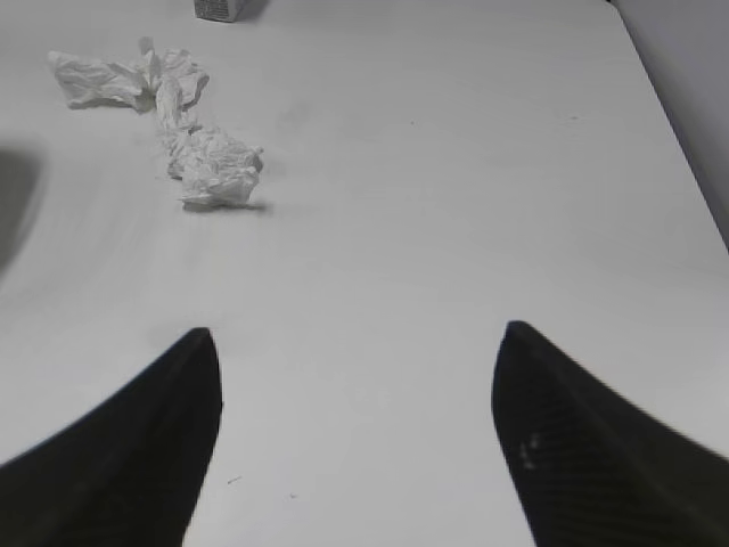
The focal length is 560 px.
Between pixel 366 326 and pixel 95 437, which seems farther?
pixel 366 326

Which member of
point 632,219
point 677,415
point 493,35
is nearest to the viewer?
point 677,415

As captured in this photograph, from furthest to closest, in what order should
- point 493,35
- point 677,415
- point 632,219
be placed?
1. point 493,35
2. point 632,219
3. point 677,415

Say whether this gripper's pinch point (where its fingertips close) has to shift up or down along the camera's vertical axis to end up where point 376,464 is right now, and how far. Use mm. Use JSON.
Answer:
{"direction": "down", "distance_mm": 93}

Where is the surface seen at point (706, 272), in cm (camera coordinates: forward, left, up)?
(39.6, -23.8, -1.4)

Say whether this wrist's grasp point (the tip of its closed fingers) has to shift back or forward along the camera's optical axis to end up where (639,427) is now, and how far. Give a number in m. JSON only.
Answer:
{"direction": "back", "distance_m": 0.041}

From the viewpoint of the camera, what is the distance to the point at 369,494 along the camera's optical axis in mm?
304

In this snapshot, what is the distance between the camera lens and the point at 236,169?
43.7 centimetres

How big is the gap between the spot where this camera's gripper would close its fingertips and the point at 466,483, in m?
0.220

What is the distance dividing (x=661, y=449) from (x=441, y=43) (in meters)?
0.549

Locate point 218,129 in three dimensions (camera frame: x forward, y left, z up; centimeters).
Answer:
(47.5, 12.6, 10.5)

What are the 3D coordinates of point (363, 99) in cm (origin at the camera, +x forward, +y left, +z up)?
(51.2, 0.3, 14.0)

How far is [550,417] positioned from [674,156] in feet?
1.488

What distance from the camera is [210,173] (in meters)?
0.422

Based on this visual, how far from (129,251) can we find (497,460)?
28.4cm

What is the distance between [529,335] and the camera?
0.366 ft

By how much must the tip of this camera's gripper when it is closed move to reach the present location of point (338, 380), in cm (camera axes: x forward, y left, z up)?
(22.3, 1.6, -5.3)

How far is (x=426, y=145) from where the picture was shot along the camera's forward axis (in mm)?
474

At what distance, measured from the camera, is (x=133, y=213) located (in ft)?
1.393

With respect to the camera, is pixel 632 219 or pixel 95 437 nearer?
pixel 95 437

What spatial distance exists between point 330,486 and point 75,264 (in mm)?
236

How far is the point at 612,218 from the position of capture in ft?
1.399

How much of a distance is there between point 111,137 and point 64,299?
0.163 meters

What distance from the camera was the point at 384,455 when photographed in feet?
1.039

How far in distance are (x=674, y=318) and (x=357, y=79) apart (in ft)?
1.107

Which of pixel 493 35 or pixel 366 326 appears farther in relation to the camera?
pixel 493 35

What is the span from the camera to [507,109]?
0.504 meters
